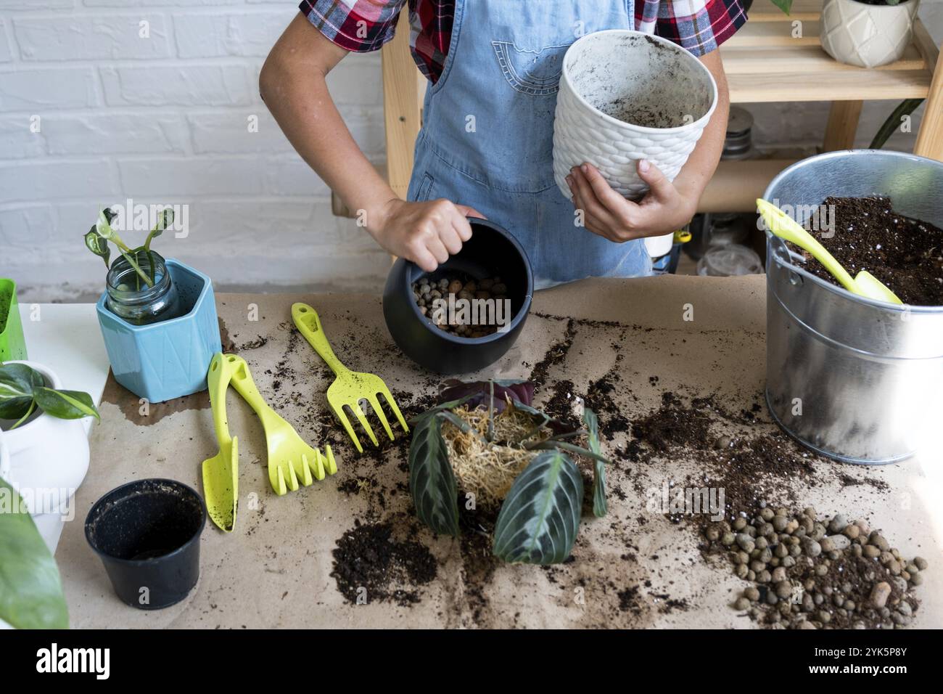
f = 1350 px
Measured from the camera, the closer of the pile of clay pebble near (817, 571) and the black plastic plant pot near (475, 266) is the pile of clay pebble.
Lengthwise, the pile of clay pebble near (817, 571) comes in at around 16.8cm.
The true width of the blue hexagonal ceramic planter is 10.9cm.
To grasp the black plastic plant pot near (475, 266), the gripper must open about 11.8cm.
